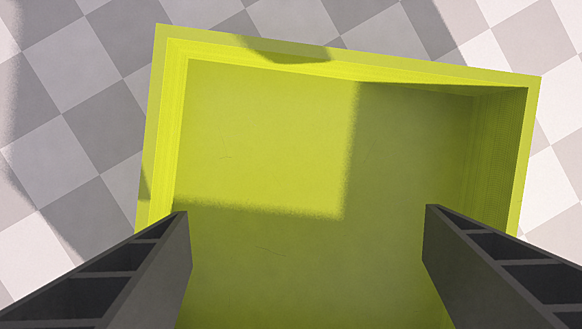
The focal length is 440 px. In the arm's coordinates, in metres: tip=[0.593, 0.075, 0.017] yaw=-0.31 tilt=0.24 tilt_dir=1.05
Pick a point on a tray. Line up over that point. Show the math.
Tray: pixel (322, 175)
Where the gripper would land: (294, 206)
Offset right in the picture ≈ 0.012 m
Offset up in the picture ≈ 0.012 m
Picture right, in the arm's axes = (cos(yaw), sin(yaw)) = (cos(-0.31), sin(-0.31)) = (0.952, -0.305)
Picture up, in the arm's axes = (-sin(yaw), cos(yaw)) = (0.305, 0.952)
Move = offset right · picture right + offset up · picture up = 0.012 · (0.952, -0.305) + 0.012 · (0.305, 0.952) = (0.015, 0.008) m
Goal = tip + move = (0.593, 0.075) + (0.015, 0.008) = (0.608, 0.083) m
Length of the move = √(0.015² + 0.008²) = 0.017 m
Lined up to begin with (within 0.02 m)? 0.017 < 0.02, so yes
